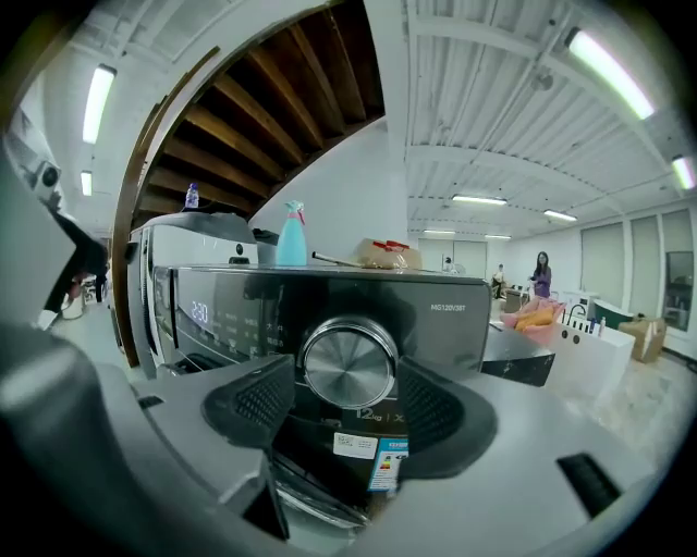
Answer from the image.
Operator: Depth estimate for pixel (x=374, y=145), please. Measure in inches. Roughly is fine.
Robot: 60 inches.
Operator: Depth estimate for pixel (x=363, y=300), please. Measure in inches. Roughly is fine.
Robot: 4 inches.
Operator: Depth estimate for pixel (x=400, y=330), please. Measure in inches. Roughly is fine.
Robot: 4 inches.
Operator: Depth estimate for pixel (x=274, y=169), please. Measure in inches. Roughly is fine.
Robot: 59 inches.
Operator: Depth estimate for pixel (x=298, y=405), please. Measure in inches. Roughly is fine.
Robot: 4 inches.
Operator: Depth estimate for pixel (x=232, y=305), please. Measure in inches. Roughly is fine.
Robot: 5 inches.
